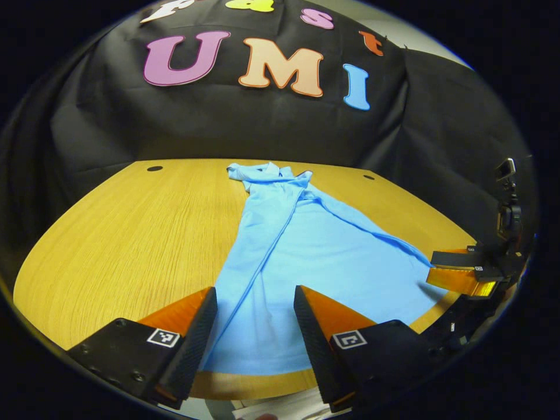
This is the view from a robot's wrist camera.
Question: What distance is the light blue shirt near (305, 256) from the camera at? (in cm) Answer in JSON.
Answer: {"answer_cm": 24.4}

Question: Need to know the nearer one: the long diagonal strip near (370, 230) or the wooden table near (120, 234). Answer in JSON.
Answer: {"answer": "wooden table"}

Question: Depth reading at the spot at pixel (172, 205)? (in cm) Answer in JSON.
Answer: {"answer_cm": 31.4}

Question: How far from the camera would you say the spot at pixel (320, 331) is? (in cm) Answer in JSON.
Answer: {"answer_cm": 8.2}

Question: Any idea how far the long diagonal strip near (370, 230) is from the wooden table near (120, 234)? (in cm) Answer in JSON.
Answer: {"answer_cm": 43.1}

